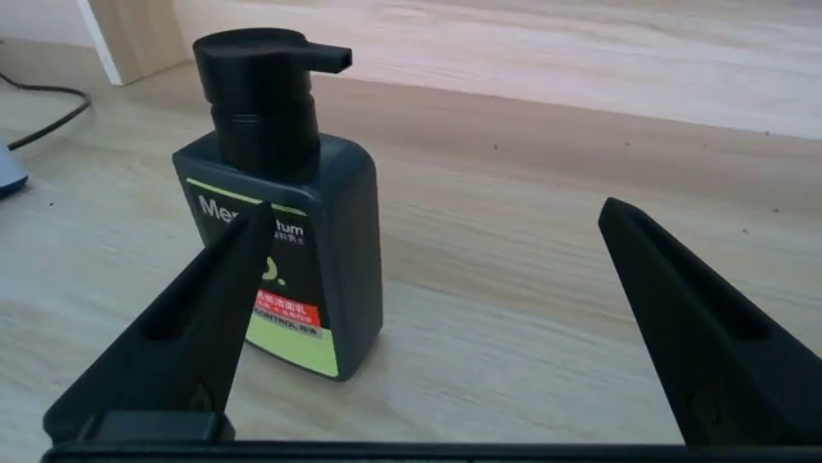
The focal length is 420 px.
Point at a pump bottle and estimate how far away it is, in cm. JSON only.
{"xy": [289, 245], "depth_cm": 14.7}
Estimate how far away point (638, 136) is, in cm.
36.7
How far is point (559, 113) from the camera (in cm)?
40.4
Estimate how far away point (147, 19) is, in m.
0.474
